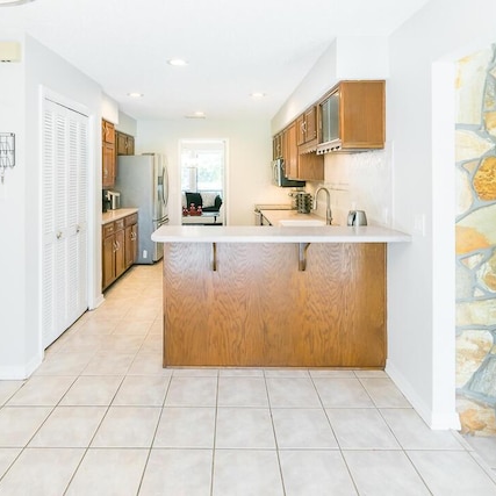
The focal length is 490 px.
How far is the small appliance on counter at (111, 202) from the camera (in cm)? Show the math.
Edges: (106, 189), (106, 212)
True span: about 31.7 cm
Span in pixels = 212 - 189 = 23 px
Depth = focal length * true span / span in pixels = 490 * 31.7 / 23 = 675.3 cm
